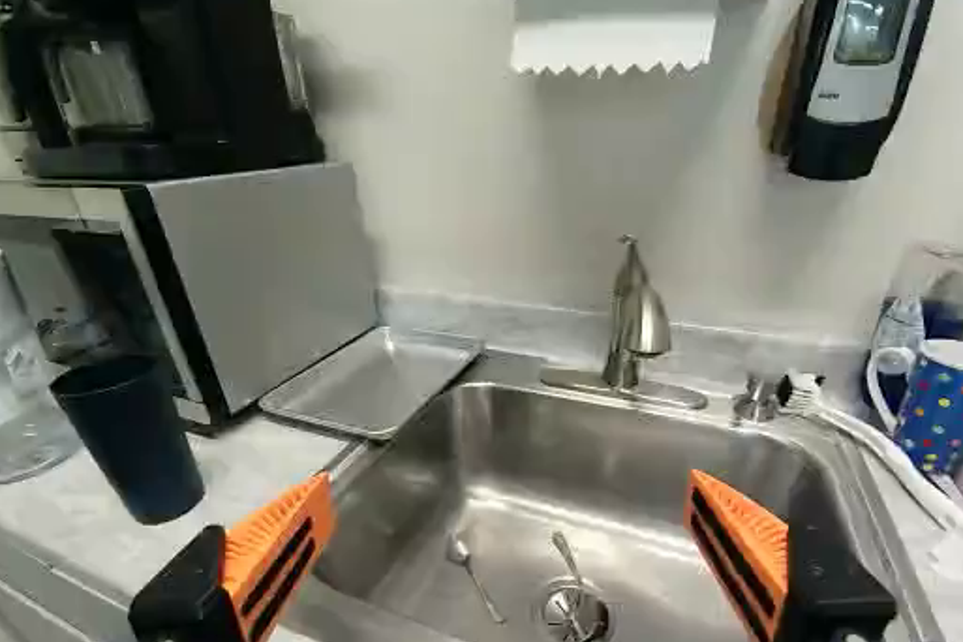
If this photo were printed across a two-page spread, which page would the dark cup be on, left or right?
left
If the camera had to face away from the dark cup, which way would it rotate, right or left?
right
If this photo were printed on thin paper, held up to a light and viewed from the back, on which side would the microwave located at [235, 278] be: left or right?
right
